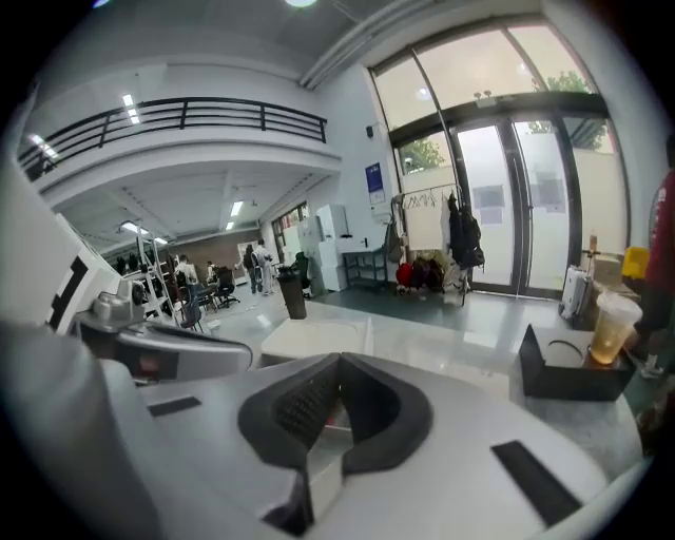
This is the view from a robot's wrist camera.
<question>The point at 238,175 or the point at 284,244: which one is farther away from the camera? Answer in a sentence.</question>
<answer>From the camera's viewpoint, the farther of the point at 238,175 and the point at 284,244 is the point at 284,244.</answer>
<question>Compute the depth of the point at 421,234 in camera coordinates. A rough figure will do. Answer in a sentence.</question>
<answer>The picture puts the point at 421,234 at a depth of 2.3 m.</answer>
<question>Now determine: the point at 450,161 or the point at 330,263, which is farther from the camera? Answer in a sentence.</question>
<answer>Of the point at 450,161 and the point at 330,263, the one with the larger depth is the point at 330,263.</answer>
